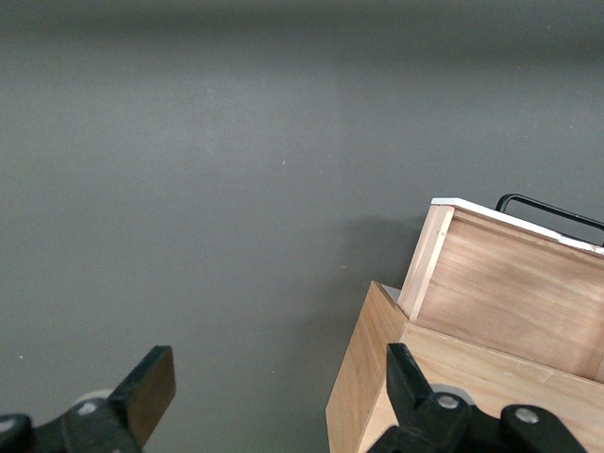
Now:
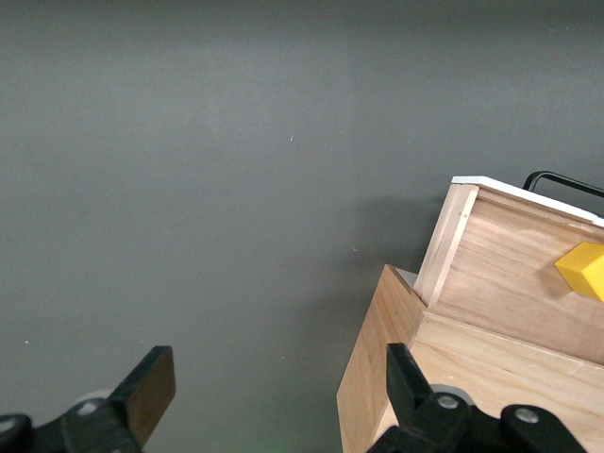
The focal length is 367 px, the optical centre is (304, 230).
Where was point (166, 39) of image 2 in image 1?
[168, 69]
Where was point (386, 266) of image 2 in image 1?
[372, 282]
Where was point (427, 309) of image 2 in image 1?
[408, 321]
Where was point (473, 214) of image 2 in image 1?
[450, 233]
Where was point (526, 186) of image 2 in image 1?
[497, 207]
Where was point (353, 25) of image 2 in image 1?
[341, 59]
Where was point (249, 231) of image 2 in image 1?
[243, 249]
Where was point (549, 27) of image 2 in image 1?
[517, 66]
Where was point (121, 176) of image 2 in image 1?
[121, 195]
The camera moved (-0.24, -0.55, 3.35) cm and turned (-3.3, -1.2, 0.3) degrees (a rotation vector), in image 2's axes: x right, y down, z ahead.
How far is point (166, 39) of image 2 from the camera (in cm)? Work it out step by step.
Match in image 1: (168, 69)
Lens distortion: small
Without the rotation = (168, 69) rotated by (3.3, 1.2, -0.3) degrees = (172, 45)
Shift in x = 172 − 166 = 6 px, too small to triangulate
Depth by eye ≈ 54.9 cm
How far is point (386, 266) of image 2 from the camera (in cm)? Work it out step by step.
Match in image 1: (372, 282)
Lens distortion: small
Without the rotation = (372, 282) rotated by (3.3, 1.2, -0.3) degrees = (380, 260)
Shift in x = 380 − 386 = -6 px, too small to triangulate
Depth by eye ≈ 59.9 cm
